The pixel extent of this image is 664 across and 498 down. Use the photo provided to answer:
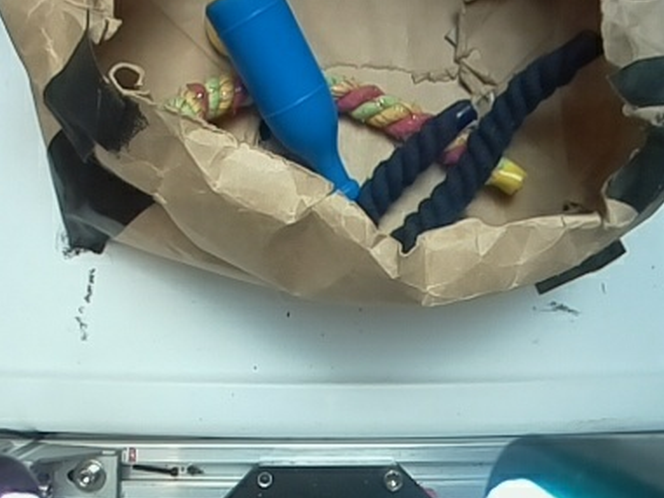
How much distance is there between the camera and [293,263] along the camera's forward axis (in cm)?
20.1

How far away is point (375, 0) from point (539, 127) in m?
0.11

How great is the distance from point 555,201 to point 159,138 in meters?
0.20

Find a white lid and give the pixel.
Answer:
[311,349]

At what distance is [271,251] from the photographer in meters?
0.20

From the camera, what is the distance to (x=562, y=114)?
29.6 cm

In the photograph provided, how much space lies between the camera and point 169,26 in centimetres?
29.6

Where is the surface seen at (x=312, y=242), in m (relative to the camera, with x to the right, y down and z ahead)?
(-0.006, -0.002, 0.194)

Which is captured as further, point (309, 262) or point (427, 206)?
point (427, 206)

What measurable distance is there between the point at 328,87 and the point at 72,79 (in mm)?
121

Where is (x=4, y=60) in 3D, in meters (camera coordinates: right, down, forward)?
(-0.178, -0.106, 0.296)

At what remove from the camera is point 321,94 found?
0.27 m

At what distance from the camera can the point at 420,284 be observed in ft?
0.66

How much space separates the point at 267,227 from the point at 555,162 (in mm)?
170

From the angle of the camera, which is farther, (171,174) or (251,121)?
(251,121)

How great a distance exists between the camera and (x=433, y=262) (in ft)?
0.66

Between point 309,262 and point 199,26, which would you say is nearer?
point 309,262

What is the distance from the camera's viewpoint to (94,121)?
19.2cm
